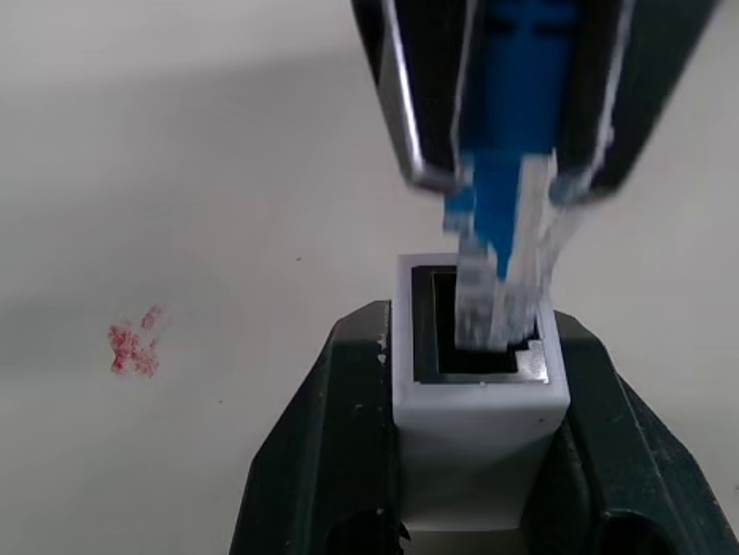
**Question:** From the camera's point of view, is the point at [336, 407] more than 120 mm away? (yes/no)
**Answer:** no

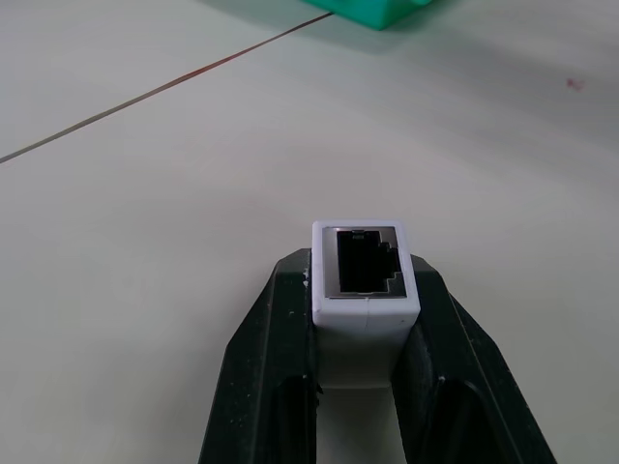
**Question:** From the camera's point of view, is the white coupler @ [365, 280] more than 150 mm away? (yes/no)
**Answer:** no

